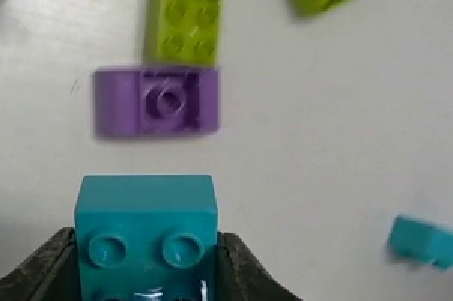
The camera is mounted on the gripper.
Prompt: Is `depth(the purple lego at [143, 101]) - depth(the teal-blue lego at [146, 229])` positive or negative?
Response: positive

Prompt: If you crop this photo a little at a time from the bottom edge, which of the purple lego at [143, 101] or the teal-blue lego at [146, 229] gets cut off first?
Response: the teal-blue lego

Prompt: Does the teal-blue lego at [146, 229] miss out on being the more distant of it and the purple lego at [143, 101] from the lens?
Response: yes

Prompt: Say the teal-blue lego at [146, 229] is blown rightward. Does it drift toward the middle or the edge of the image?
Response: the middle

